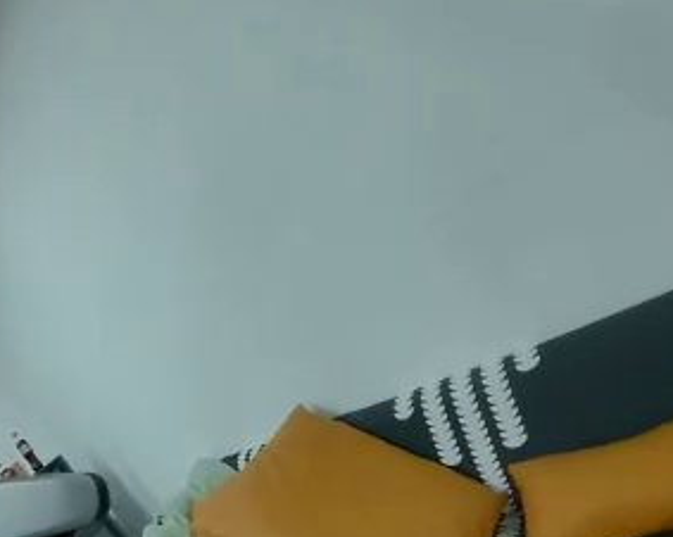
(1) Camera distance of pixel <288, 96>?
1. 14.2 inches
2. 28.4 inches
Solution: 2. 28.4 inches
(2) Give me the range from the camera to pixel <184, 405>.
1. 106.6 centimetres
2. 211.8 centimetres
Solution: 1. 106.6 centimetres
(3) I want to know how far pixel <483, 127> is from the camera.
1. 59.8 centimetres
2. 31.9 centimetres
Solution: 1. 59.8 centimetres
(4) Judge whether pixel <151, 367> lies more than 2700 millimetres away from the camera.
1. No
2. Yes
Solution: 1. No
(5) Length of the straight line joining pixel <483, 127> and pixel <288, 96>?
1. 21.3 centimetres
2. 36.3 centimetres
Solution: 2. 36.3 centimetres
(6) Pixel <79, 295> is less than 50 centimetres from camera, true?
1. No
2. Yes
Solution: 1. No
